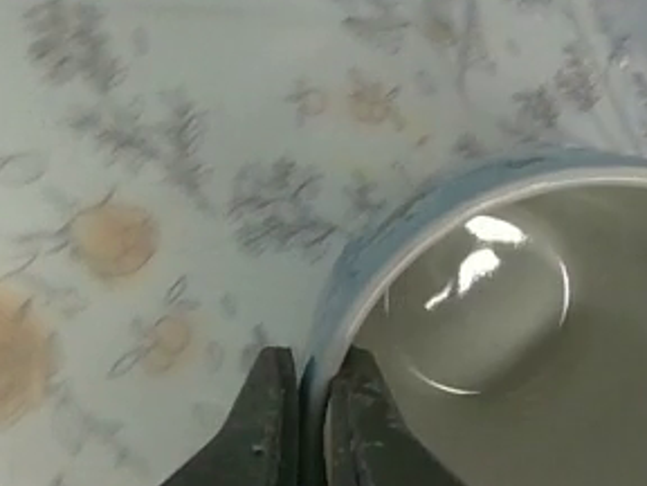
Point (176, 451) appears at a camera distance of 22.9 centimetres.
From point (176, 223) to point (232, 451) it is 12.8 centimetres.
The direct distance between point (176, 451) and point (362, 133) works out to 8.8 centimetres.
